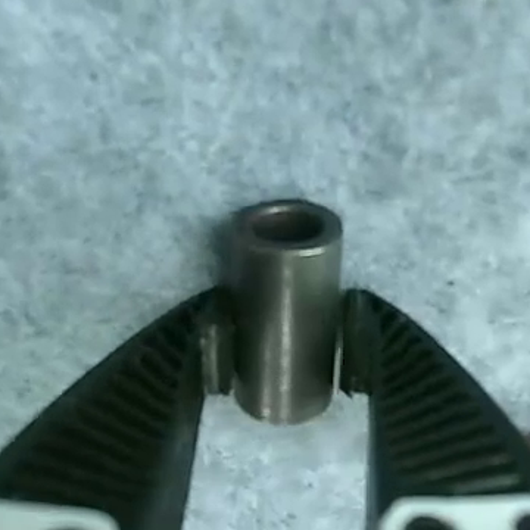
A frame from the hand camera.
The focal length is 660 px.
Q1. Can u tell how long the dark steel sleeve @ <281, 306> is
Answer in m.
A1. Measured along its longest side, the dark steel sleeve @ <281, 306> is about 0.037 m.

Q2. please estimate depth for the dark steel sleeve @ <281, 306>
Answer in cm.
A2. The dark steel sleeve @ <281, 306> is at a depth of 10.1 cm.

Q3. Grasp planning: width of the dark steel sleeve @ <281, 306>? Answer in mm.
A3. The physical width of the dark steel sleeve @ <281, 306> comes out to 18 mm.

